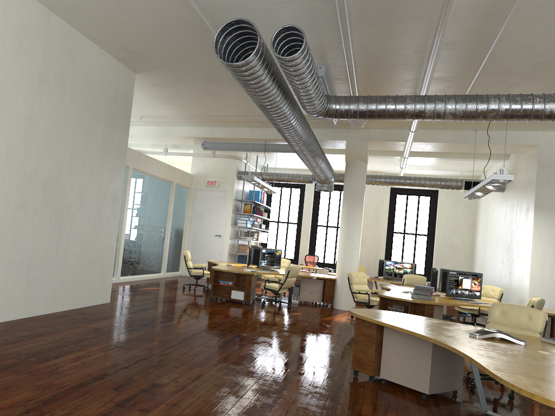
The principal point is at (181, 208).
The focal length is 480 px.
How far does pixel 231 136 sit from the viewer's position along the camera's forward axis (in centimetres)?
1294

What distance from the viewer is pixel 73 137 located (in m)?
7.67

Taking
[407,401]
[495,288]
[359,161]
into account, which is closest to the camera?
[407,401]

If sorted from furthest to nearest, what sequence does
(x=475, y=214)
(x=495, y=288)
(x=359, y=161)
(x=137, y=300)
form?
(x=475, y=214)
(x=359, y=161)
(x=495, y=288)
(x=137, y=300)

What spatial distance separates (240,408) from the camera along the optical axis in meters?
4.17

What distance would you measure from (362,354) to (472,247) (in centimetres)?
1356

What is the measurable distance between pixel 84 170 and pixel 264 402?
496 cm

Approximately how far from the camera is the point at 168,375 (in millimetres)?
4920

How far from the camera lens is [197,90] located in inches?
393

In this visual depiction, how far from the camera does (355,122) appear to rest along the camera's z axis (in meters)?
10.6

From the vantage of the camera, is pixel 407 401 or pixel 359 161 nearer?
pixel 407 401

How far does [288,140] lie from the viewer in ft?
28.7

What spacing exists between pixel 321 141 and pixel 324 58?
480 centimetres

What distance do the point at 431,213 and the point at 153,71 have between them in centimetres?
1288

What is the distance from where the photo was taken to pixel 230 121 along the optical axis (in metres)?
12.4

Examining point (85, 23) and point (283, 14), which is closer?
point (283, 14)

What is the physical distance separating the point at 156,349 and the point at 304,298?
7115mm

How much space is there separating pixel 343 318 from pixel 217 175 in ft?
24.1

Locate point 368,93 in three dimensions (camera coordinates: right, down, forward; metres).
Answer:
(3.51, -2.16, 9.04)

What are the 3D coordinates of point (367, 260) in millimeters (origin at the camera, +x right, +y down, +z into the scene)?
(6813, 1933, 17580)

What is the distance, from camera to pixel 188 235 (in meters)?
16.6

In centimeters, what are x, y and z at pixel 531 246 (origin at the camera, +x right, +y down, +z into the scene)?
(743, 81, 1019)

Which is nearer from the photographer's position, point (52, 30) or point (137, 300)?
point (52, 30)
